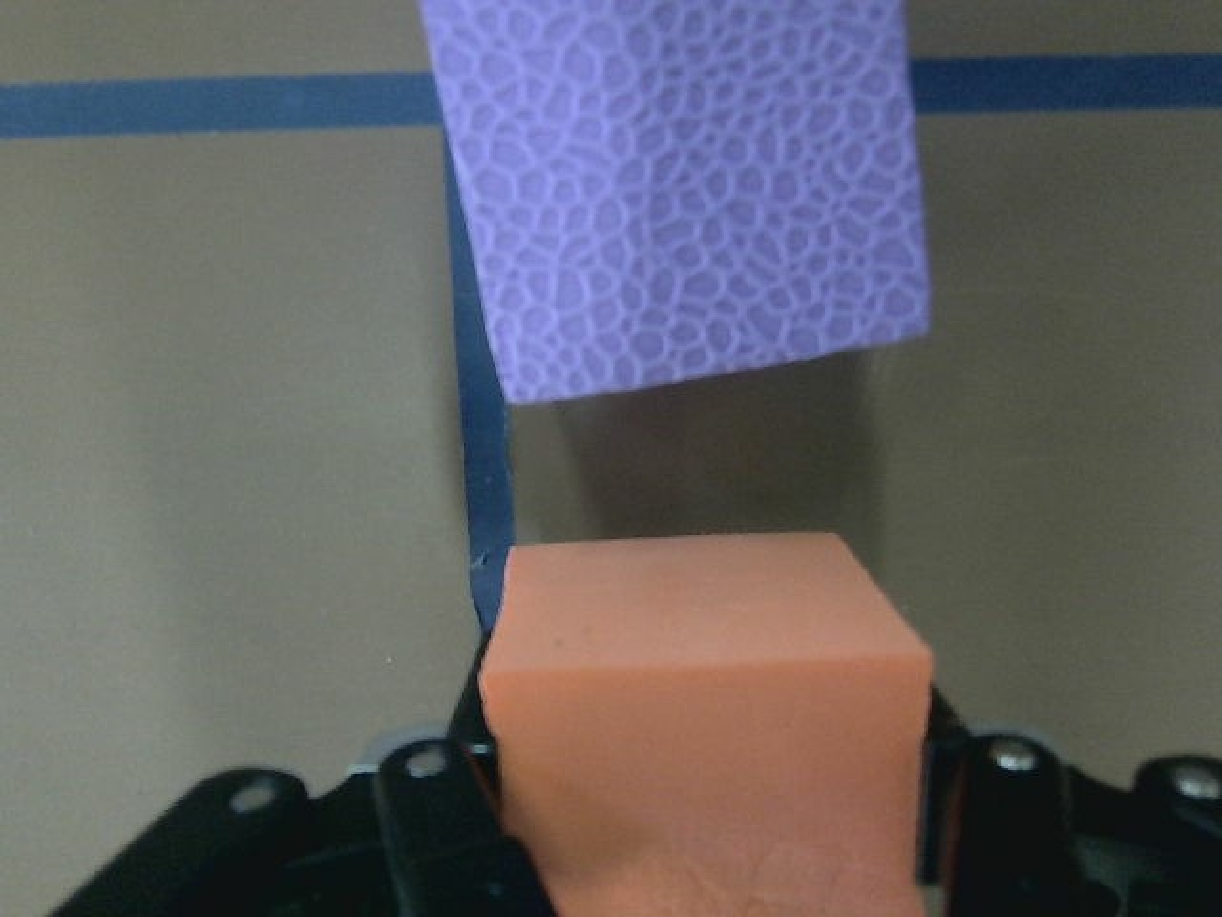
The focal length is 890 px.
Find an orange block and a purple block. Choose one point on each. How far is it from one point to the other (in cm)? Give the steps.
Orange block: at (707, 705), depth ≈ 12.1 cm
Purple block: at (690, 180), depth ≈ 11.3 cm
Gap in the image plane ≈ 6.9 cm
Depth gap = 12.1 − 11.3 = 0.8 cm
Distance = √(gap in the image plane² + depth gap²) = √(6.9² + 0.8²) = 6.9 cm
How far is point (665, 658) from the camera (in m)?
0.12
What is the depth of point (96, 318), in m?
0.18
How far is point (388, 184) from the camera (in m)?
0.17
